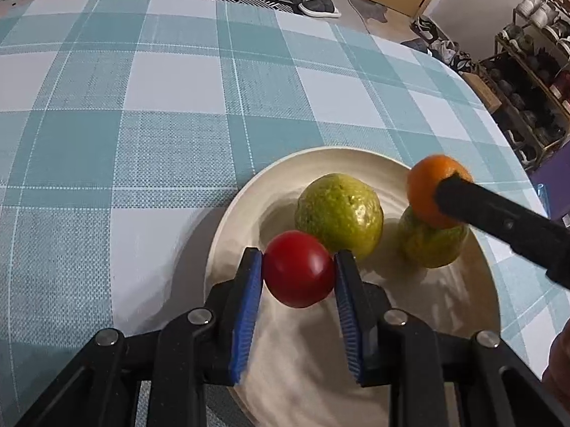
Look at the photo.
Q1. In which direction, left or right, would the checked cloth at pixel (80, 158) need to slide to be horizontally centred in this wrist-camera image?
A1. right

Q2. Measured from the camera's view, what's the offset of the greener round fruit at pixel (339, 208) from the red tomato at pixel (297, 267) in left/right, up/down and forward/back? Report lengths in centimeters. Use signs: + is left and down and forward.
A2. (-1.9, -1.9, 3.2)

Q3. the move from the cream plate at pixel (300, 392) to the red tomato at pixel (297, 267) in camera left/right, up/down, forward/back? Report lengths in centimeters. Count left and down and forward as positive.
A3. (0.1, -7.3, -1.4)

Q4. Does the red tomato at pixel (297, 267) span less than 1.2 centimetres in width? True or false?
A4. False.

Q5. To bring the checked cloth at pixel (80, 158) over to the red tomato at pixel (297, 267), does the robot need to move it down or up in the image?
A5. down

